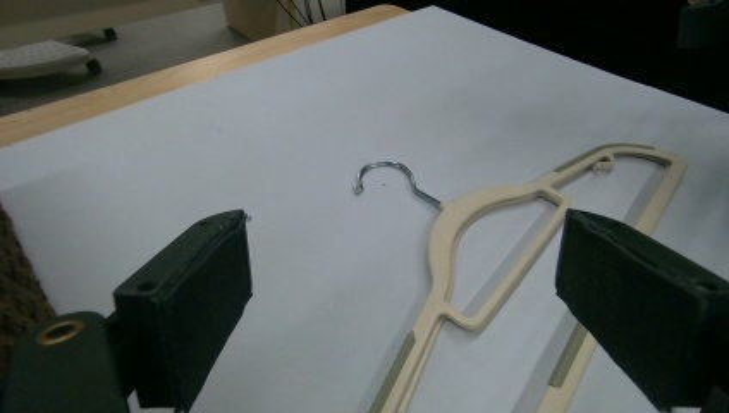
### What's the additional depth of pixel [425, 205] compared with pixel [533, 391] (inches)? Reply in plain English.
Measured from the camera, pixel [425, 205] sits behind pixel [533, 391] by 3.8 in.

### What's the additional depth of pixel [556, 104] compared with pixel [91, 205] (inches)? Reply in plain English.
Measured from the camera, pixel [556, 104] sits behind pixel [91, 205] by 5.3 in.

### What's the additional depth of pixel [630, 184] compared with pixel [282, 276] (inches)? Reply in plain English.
Measured from the camera, pixel [630, 184] sits behind pixel [282, 276] by 3.1 in.

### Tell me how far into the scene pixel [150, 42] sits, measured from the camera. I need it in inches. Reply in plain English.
Measured from the camera, pixel [150, 42] is 70.8 in away.

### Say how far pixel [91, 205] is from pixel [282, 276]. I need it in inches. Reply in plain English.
The Euclidean distance from pixel [91, 205] to pixel [282, 276] measures 6.5 in.

